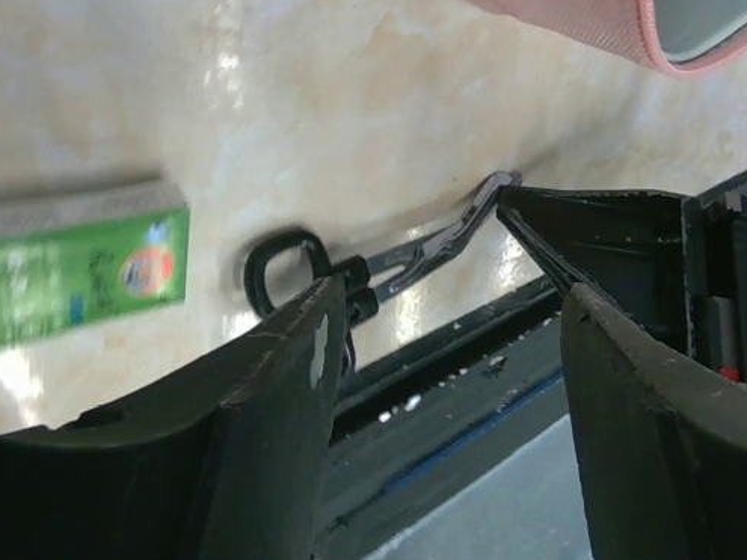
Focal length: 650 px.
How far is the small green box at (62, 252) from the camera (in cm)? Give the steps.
True size ~ 3.5 cm
Edges: (54, 197), (74, 326)
Size in the image = sqrt((74 - 54)**2 + (326 - 197)**2) = 131 px
Depth = focal length * true size / size in the image = 650 * 3.5 / 131 = 17.4 cm
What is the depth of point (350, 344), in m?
0.278
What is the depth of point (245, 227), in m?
0.217
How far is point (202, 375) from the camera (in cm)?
9.0
